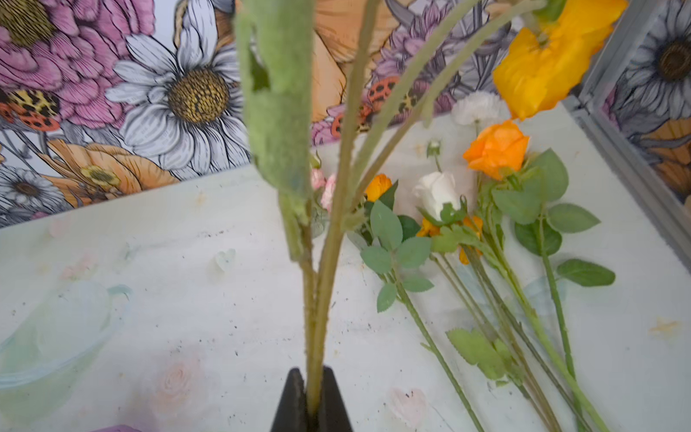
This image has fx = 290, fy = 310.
estimated depth of pixel <52, 397> = 357 millimetres.
distance between pixel <93, 171> and pixel <46, 109> = 134 millimetres.
more distant: pixel <93, 171> or pixel <46, 109> = Pixel <93, 171>.
